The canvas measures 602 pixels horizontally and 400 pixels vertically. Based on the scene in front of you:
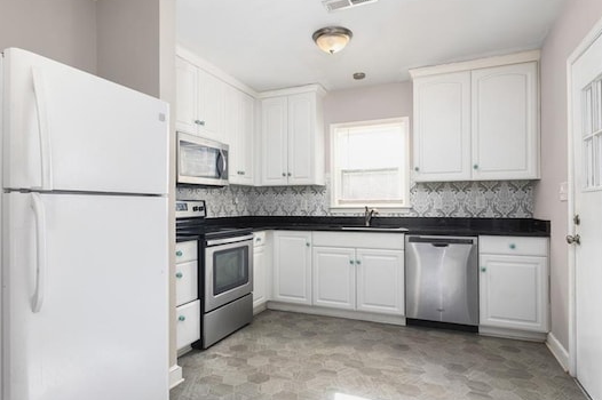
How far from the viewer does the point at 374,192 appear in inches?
165

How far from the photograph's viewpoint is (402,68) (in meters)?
3.62

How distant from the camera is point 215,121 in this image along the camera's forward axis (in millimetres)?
3493

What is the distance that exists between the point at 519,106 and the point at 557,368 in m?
2.11

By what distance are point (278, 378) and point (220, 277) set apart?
0.96 metres

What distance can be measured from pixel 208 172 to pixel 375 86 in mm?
2121

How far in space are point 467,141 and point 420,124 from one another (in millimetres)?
458

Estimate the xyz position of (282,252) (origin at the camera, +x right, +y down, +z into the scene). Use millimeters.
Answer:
(-201, 544, 3855)

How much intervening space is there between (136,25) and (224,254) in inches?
69.2

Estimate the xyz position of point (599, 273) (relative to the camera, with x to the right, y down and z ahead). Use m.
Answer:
(1.57, 0.39, 2.00)

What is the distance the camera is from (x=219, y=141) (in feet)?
11.6

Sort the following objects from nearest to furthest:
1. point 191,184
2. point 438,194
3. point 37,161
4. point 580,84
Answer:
point 37,161
point 580,84
point 191,184
point 438,194

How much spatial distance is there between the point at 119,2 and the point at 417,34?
2.16m

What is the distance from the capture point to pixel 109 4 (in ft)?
7.79

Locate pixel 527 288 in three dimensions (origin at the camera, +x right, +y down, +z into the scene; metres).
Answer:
(1.81, 0.71, 3.02)

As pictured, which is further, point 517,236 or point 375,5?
point 517,236

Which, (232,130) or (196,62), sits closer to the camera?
(196,62)

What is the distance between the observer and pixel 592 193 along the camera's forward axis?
209 centimetres

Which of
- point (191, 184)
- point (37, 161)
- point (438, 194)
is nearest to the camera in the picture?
point (37, 161)

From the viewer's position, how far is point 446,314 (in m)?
3.25

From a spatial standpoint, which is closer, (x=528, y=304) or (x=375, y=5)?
(x=375, y=5)

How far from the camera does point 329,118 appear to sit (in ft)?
14.3

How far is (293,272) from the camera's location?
3797 millimetres
